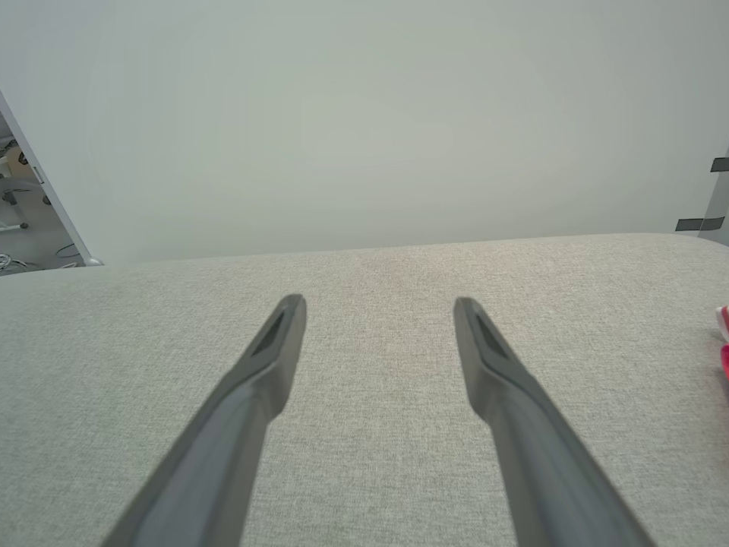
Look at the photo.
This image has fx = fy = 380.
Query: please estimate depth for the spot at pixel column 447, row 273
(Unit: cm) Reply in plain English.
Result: The depth of the spot at pixel column 447, row 273 is 37.3 cm.
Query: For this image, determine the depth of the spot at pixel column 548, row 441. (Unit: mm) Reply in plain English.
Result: In camera coordinates, the spot at pixel column 548, row 441 has a depth of 65 mm.
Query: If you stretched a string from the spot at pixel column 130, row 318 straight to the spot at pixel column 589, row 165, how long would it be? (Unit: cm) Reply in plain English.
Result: A string stretched from the spot at pixel column 130, row 318 to the spot at pixel column 589, row 165 would measure 62.7 cm.
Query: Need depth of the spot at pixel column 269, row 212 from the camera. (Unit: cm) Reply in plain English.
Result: In camera coordinates, the spot at pixel column 269, row 212 has a depth of 68.6 cm.
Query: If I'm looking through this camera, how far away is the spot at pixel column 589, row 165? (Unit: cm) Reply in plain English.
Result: The spot at pixel column 589, row 165 has a depth from the camera of 54.6 cm.
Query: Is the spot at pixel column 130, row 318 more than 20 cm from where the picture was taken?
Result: yep
